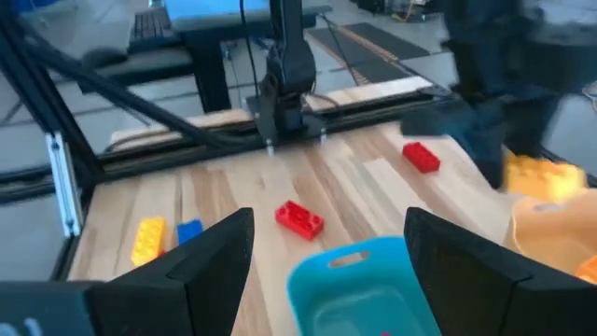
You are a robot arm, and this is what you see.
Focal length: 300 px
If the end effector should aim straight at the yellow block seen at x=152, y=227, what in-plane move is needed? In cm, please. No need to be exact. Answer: 22 cm left / 16 cm down
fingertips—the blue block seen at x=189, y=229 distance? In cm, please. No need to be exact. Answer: 34 cm
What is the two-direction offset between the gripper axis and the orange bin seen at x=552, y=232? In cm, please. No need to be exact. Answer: 31 cm right / 15 cm down
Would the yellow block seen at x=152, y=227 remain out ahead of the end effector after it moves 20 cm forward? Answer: yes
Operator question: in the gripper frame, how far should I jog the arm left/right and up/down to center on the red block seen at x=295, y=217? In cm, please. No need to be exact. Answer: 2 cm left / 15 cm down
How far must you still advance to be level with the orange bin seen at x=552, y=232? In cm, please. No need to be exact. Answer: 23 cm
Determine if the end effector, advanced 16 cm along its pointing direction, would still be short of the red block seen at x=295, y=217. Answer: yes
